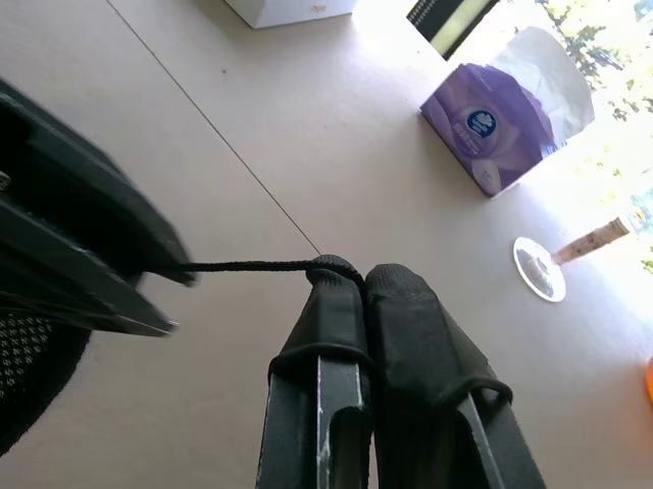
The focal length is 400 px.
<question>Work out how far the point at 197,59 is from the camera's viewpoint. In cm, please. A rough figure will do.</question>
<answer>Around 28 centimetres</answer>
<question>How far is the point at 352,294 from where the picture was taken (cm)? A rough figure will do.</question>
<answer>Around 8 centimetres</answer>
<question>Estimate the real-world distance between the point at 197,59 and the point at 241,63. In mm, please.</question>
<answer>Around 35 millimetres</answer>
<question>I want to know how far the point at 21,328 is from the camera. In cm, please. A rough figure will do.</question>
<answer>Around 13 centimetres</answer>
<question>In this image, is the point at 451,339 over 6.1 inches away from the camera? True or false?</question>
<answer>False</answer>
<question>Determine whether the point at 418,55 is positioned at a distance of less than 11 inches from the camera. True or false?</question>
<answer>False</answer>
